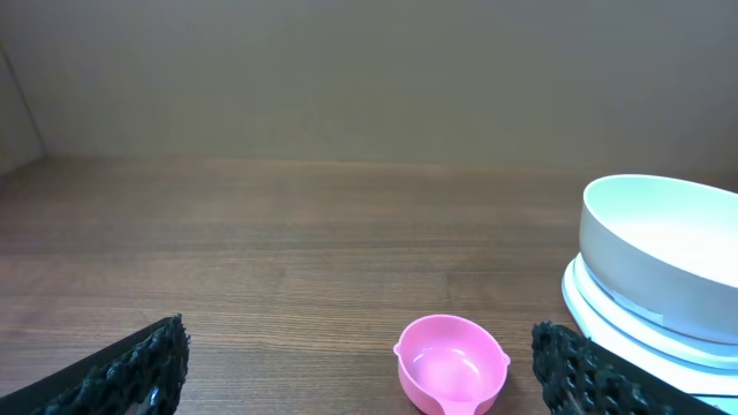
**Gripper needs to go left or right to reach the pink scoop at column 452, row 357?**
right

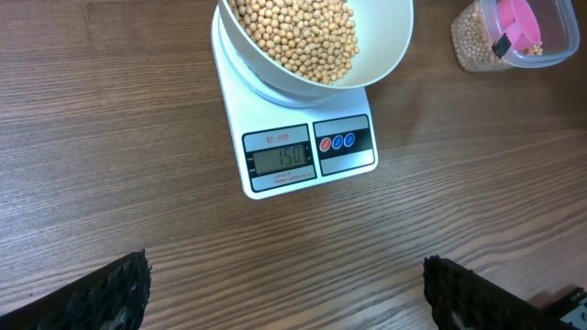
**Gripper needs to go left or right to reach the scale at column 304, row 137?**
right

